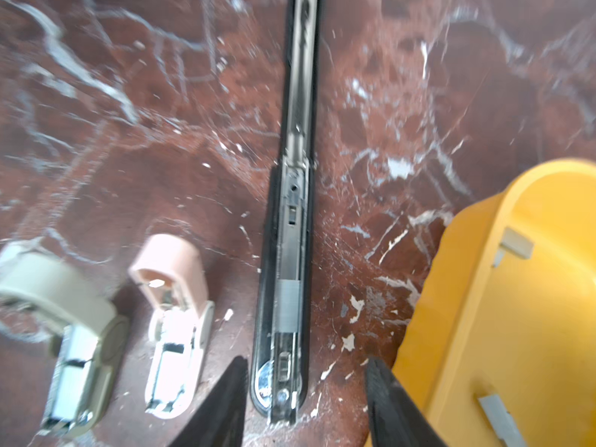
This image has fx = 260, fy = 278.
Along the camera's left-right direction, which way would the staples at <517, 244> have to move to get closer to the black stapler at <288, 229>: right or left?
left

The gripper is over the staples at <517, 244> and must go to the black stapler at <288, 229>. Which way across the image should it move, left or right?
left

